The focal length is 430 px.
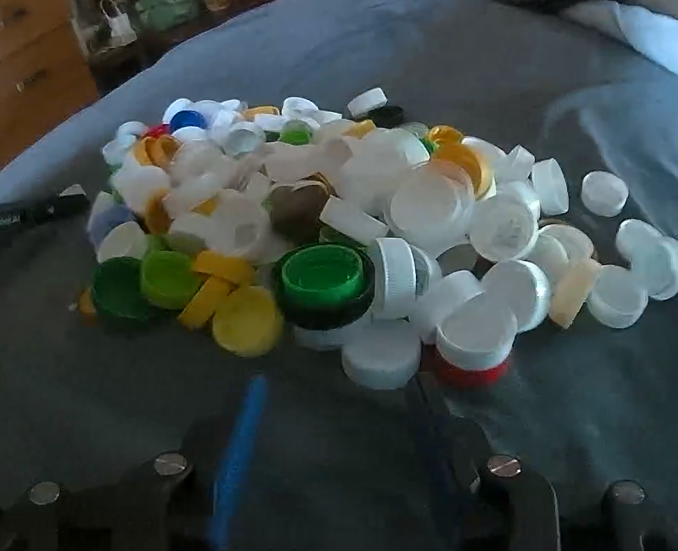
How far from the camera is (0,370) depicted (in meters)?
0.191

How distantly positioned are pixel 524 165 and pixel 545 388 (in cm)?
12.5

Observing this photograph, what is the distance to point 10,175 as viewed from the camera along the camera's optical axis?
15.32 inches

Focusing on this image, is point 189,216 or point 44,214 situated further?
point 44,214

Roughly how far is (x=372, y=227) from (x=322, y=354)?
56 millimetres

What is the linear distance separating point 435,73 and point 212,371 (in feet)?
1.181

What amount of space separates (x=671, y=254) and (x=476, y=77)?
277mm

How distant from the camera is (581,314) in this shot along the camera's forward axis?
0.178m

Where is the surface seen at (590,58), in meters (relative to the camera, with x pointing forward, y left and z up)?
(0.422, -0.315, 0.268)

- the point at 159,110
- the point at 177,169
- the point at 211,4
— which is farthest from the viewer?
the point at 211,4

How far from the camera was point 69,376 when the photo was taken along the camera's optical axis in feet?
0.600

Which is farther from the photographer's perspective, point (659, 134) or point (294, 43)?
point (294, 43)

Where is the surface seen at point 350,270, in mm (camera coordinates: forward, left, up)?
(155, -4, 2)

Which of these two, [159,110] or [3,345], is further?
[159,110]

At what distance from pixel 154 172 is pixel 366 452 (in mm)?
199

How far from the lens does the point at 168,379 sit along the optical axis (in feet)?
0.579

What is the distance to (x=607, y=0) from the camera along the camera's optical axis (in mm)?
489

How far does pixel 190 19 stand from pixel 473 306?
1512 mm

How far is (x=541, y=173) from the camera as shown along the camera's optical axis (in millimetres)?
219

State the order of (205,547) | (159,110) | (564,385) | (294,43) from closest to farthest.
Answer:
(205,547) → (564,385) → (159,110) → (294,43)

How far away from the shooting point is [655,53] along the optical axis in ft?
1.354

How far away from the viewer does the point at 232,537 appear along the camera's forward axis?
0.416 feet

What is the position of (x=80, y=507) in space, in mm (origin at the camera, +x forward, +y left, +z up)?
(63, 49, -45)
